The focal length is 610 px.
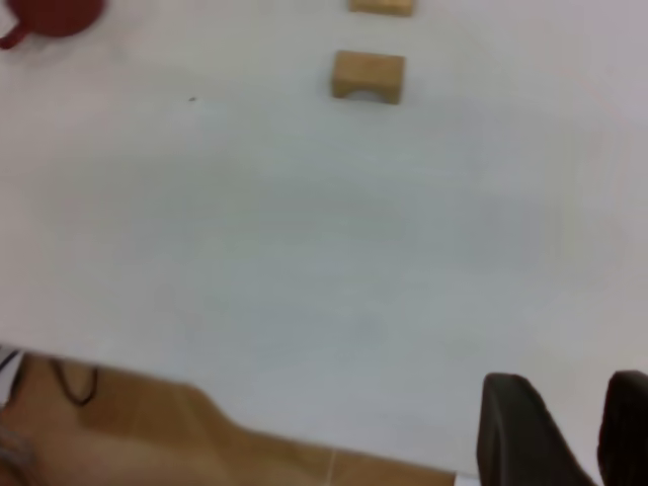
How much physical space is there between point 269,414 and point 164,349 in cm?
8.7

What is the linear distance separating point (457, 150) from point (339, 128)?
93 millimetres

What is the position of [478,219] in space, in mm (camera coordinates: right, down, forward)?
(118, -22, 455)

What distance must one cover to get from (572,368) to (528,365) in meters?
0.03

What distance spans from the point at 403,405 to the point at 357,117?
0.22 m

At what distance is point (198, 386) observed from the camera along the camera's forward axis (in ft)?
1.39

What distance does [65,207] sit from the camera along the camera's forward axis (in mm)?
475

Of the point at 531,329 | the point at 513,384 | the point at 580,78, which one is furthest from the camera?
the point at 580,78

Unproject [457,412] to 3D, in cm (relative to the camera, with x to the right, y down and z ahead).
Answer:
(9.2, 10.9, 40.9)

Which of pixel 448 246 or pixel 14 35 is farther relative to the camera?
pixel 14 35

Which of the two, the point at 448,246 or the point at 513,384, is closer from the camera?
the point at 513,384

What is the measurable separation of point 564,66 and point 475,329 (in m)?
0.23

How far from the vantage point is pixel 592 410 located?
0.41 meters

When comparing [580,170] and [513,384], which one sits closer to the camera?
[513,384]

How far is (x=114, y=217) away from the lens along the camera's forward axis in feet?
1.54

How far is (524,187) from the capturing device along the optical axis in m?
0.46

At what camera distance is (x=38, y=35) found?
1.746 feet

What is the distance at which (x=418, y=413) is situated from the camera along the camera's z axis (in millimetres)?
410

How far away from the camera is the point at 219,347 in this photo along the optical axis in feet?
1.42

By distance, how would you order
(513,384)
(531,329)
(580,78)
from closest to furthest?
(513,384), (531,329), (580,78)

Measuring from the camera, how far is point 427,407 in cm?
41.1

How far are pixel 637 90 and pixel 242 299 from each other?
0.34 metres

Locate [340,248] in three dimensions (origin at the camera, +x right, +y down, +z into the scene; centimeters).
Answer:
(1.6, 0.0, 45.2)
